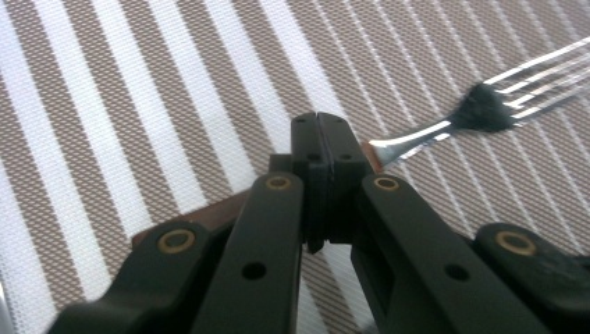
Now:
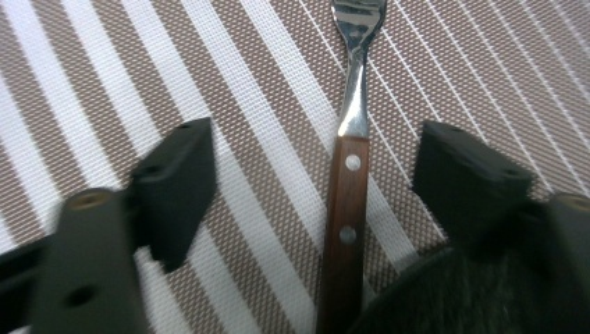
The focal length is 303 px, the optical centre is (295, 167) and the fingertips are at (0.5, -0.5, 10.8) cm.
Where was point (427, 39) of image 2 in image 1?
[443, 53]
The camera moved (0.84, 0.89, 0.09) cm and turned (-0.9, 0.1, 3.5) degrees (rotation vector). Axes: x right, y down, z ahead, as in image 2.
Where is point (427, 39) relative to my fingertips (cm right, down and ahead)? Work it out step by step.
Match in image 1: (443, 53)
Lens distortion: small
Without the rotation = (443, 53) rotated by (0.9, -0.1, -3.5) degrees = (436, 39)
Disparity in x = 436 - 427 = 9 px, too small to triangulate
Depth by eye ≈ 12.9 cm
Right of the camera = (x - centre x) × depth / focal length = (427 - 295) × 12.9 / 303 = 5.6 cm
Down from the camera = (y - centre y) × depth / focal length = (39 - 167) × 12.9 / 303 = -5.4 cm
From the fingertips = (right, down, depth) - fingertips = (5.6, -5.4, 12.9) - (0.5, -0.5, 10.8) = (5.1, -4.9, 2.1) cm
If I closed now, would that point be between the fingertips? no
